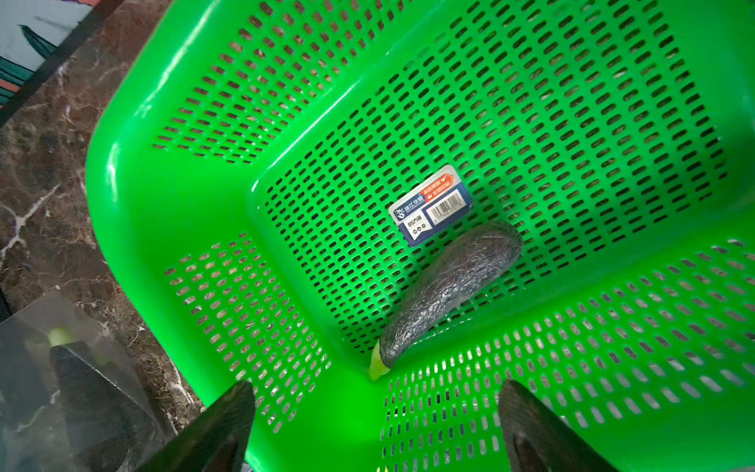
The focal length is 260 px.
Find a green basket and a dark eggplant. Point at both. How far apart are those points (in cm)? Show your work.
Green basket: at (135, 205), depth ≈ 15.9 cm
Dark eggplant: at (450, 285), depth ≈ 17.5 cm
Difference in the image plane ≈ 20.0 cm
Depth difference = 17.5 − 15.9 = 1.6 cm
Distance = √(difference in the image plane² + depth difference²) = √(20.0² + 1.6²) = 20.1 cm
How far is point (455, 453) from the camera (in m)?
0.155
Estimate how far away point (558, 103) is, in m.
0.164
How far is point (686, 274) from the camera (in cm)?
15.2
